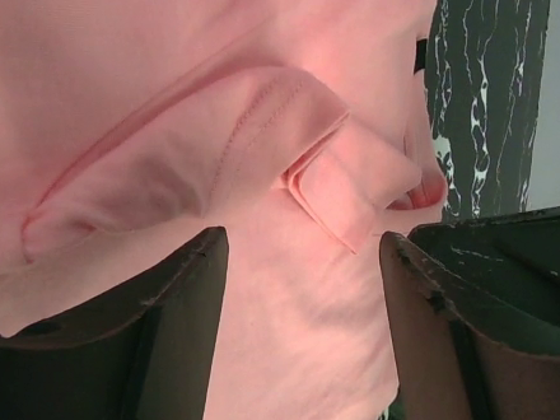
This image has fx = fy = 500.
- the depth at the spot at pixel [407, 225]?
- Depth: 269 millimetres.
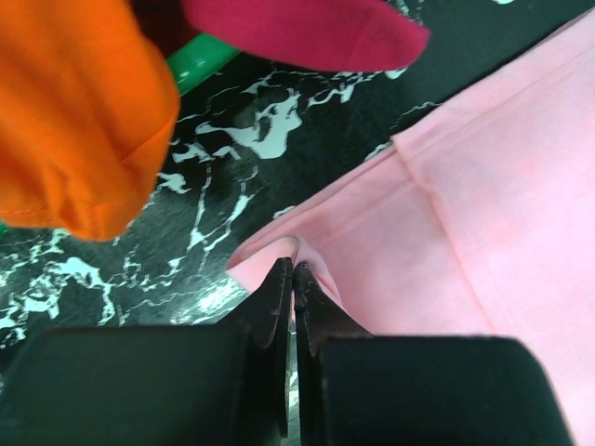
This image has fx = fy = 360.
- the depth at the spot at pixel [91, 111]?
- Depth: 113 millimetres.
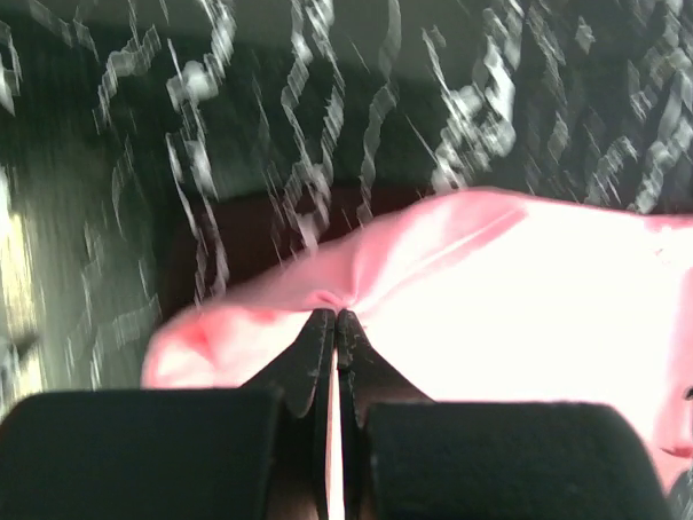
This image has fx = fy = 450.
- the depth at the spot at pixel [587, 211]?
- Depth: 359 millimetres.
